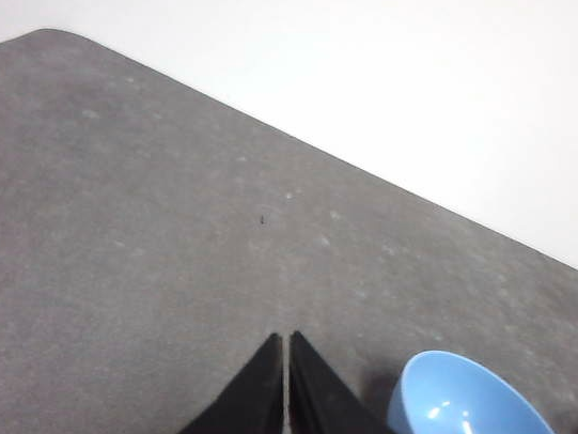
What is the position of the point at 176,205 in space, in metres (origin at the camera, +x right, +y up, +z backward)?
(-0.105, 0.010, -0.454)

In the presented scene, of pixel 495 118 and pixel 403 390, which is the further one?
pixel 495 118

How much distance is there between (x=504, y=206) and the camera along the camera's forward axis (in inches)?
31.39

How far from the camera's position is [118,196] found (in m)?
0.425

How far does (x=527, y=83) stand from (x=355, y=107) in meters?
0.241

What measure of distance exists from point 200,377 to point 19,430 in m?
0.106

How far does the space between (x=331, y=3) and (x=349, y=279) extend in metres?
0.372

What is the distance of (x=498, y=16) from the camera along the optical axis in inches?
25.51

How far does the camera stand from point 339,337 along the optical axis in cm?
41.1

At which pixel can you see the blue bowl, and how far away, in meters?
[477, 421], 0.369 meters

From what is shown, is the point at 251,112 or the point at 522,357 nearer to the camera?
the point at 522,357

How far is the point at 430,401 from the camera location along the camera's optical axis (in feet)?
1.203

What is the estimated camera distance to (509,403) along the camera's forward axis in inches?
14.42

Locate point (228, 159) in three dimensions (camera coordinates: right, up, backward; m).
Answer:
(-0.073, 0.069, -0.583)

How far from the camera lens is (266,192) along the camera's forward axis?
0.560 metres

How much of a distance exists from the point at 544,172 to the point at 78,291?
2.320 ft

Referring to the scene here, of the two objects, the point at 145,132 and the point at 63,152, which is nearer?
the point at 63,152

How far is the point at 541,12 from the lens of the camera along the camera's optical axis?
2.120ft
